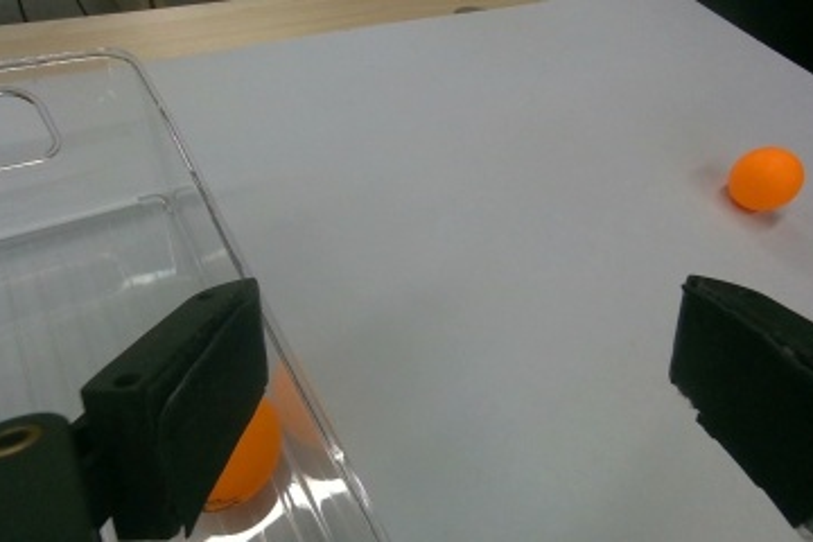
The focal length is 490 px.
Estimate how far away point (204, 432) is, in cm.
6.8
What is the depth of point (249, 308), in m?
0.079
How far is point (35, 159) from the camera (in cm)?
24.0
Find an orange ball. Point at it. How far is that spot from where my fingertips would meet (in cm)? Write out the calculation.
Where the fingertips would meet: pixel (465, 299), depth ≈ 11.2 cm
Orange ball: pixel (766, 179), depth ≈ 29.7 cm
Forward = object depth − fingertip depth = 29.7 − 11.2 = 18.5 cm
Right of the fingertips ≈ 20.3 cm
Down from the fingertips ≈ -6.2 cm
Straight-line distance = √(forward² + right² + down²) = √(18.5² + 20.3² + (-6.2)²) = 28.2 cm
